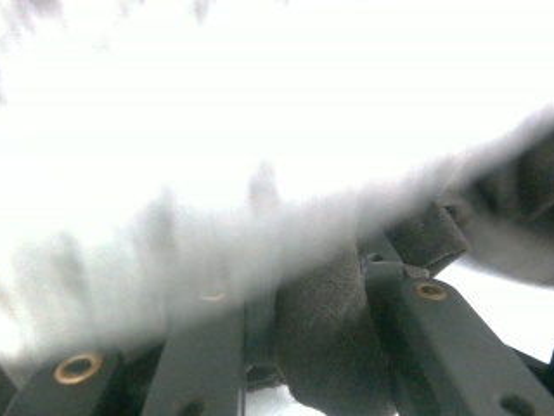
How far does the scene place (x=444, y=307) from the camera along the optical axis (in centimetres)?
7.2

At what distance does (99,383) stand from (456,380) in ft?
0.18

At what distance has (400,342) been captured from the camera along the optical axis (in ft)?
0.23

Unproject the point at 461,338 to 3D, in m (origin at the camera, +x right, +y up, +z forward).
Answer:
(0.031, -0.022, 0.065)

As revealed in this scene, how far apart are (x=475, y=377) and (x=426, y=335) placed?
10mm

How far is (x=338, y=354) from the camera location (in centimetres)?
7.9

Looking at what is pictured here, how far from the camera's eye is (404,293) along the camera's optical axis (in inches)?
2.99

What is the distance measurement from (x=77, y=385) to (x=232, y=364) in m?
0.02

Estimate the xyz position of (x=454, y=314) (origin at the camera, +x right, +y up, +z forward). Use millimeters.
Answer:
(33, -20, 70)

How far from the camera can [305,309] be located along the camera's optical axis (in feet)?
0.26

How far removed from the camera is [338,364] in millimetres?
78

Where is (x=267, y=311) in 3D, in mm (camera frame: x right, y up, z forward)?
(-2, -22, 82)

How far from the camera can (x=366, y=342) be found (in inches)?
3.15

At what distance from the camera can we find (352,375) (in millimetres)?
78

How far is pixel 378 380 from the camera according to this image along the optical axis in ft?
0.26
